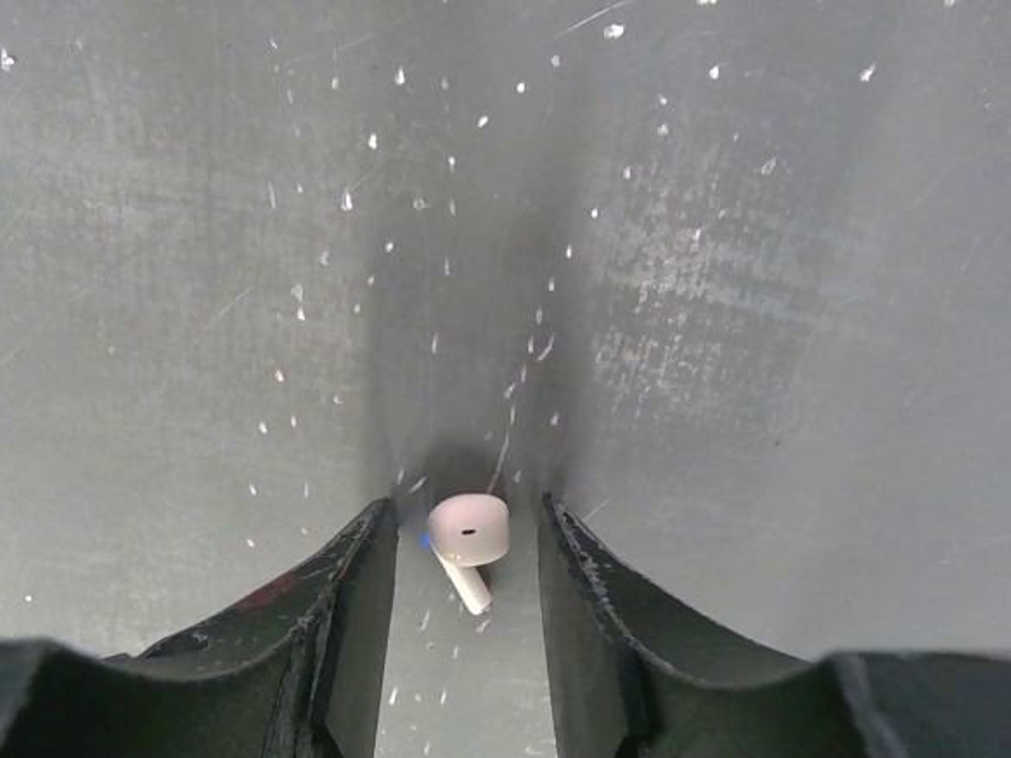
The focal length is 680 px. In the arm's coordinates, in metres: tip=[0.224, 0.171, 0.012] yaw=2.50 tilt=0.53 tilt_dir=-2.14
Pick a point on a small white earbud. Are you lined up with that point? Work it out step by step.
Small white earbud: pixel (468, 526)
Where the gripper would land: (467, 512)
Error right in the image ~ 0.001 m
Error up in the image ~ 0.001 m
Image right, in the arm's axes = (cos(yaw), sin(yaw)) = (cos(2.50), sin(2.50)) = (-0.801, 0.598)
Image up, in the arm's axes = (-sin(yaw), cos(yaw)) = (-0.598, -0.801)
Move = error right * image right + error up * image up = 0.001 * (-0.801, 0.598) + 0.001 * (-0.598, -0.801) = (-0.001, 0.000) m
Target = tip + move = (0.224, 0.171) + (-0.001, 0.000) = (0.223, 0.171) m
Distance to move = sqrt((-0.001)**2 + 0.000**2) = 0.001 m
Lined up (within 0.02 m)? 0.001 < 0.02, so yes
